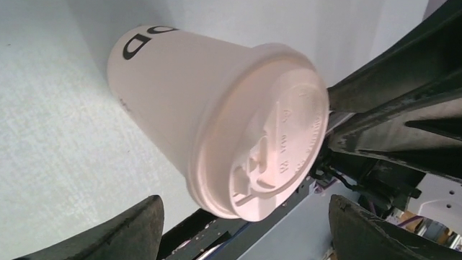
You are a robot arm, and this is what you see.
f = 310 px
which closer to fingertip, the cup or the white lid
The white lid.
